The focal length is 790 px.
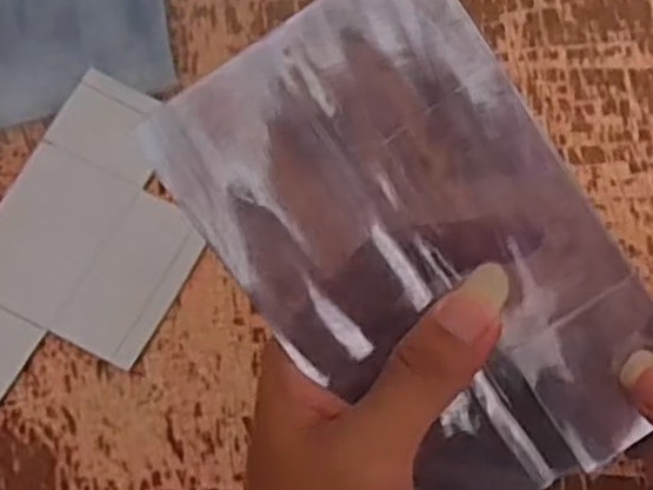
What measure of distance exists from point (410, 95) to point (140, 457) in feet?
0.690

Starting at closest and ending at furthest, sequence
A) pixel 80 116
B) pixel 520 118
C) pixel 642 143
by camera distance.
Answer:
pixel 520 118
pixel 642 143
pixel 80 116

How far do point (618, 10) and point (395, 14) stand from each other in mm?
215

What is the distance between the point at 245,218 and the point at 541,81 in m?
0.212

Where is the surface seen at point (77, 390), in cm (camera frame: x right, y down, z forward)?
(-11.2, 6.6, 37.8)

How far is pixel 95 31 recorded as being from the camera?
441mm

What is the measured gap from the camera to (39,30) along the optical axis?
445 mm

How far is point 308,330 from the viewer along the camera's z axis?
0.255 meters

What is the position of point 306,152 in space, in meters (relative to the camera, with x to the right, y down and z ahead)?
(-0.006, -0.029, 0.250)

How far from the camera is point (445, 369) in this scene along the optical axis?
243mm

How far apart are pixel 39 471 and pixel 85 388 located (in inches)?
1.55

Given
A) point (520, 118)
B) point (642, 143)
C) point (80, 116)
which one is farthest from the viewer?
point (80, 116)

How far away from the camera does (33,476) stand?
1.207 feet

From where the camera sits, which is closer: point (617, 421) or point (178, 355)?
point (617, 421)

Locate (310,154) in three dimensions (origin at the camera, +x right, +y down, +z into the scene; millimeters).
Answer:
(-5, -28, 251)

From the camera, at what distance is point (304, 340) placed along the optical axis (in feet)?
0.835

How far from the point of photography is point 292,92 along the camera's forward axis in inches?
9.70

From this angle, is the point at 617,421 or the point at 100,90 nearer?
the point at 617,421

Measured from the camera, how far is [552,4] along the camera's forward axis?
0.410 metres

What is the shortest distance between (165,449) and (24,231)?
13.3cm

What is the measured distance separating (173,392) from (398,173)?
17.3 cm

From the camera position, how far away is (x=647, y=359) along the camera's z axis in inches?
8.96

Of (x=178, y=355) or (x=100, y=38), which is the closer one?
(x=178, y=355)
